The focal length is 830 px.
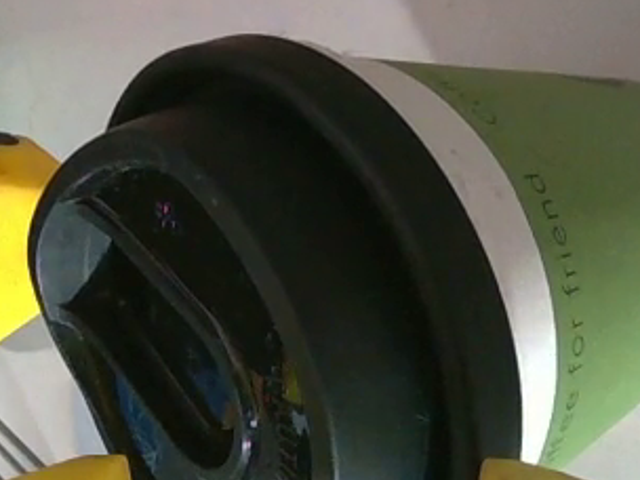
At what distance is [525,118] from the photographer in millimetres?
122

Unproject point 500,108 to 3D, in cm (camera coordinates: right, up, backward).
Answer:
(2.6, 1.9, -12.0)

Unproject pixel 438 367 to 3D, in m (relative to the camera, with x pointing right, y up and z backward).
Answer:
(0.014, -0.015, -0.098)

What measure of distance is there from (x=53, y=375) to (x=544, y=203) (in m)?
0.458

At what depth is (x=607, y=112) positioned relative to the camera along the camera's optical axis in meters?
0.143

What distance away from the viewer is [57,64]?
0.429 m

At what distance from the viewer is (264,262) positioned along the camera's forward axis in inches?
3.68

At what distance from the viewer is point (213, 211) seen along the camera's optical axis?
0.318 feet

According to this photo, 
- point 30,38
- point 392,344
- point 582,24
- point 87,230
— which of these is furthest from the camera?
point 30,38

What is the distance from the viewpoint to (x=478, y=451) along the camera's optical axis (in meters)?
0.097

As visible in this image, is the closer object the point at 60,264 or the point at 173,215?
the point at 173,215

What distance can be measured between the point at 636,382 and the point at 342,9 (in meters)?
0.165

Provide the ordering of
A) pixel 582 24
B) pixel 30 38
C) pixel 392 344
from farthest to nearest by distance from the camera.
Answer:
1. pixel 30 38
2. pixel 582 24
3. pixel 392 344

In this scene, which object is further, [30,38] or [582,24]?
[30,38]

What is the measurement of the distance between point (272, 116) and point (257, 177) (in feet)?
0.040

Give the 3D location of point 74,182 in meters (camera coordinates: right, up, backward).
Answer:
(-0.036, 0.009, -0.120)

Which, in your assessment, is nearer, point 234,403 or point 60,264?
point 234,403

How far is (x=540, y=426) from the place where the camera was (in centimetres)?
10.7

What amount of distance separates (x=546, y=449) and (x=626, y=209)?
39 mm

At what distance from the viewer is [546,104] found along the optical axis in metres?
0.132

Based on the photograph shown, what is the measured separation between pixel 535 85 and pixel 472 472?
7.0 cm

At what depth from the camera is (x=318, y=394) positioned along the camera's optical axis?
93 mm
